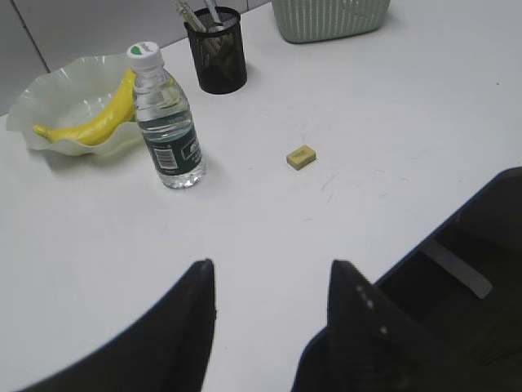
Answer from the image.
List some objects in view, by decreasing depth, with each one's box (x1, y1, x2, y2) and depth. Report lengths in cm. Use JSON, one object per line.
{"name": "gray plastic basket", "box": [272, 0, 391, 42], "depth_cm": 66.7}
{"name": "white bowl", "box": [7, 54, 141, 156], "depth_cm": 61.6}
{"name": "black mesh pen holder", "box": [184, 7, 247, 94], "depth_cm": 58.5}
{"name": "yellow banana", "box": [33, 69, 135, 145], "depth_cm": 54.6}
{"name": "small yellow block", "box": [286, 145, 316, 171], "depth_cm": 49.3}
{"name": "clear water bottle", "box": [127, 42, 205, 189], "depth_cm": 41.4}

